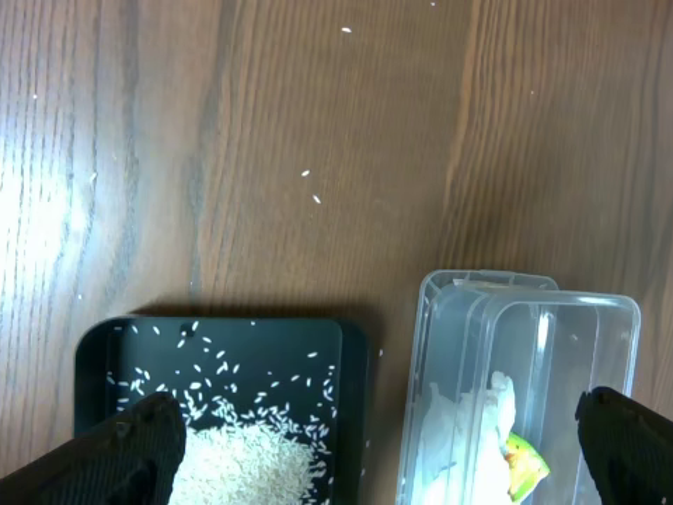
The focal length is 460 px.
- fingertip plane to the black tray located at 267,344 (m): 0.211
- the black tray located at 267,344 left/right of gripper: left
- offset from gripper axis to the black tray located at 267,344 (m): left by 0.084; down by 0.143
